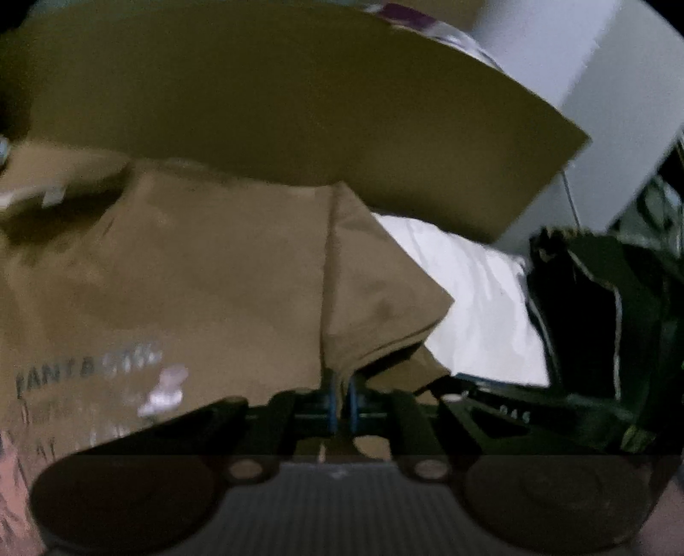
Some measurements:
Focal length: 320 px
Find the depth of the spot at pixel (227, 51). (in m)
Looks like 0.222 m.
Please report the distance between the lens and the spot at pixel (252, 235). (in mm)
Roughly 246 mm.
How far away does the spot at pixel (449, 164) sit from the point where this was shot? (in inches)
Around 11.5 in.
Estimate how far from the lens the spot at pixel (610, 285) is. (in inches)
Somewhere near 8.1 in.
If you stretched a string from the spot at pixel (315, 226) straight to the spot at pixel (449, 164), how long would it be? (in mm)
About 153 mm apart.
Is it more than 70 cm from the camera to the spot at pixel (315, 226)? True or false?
false
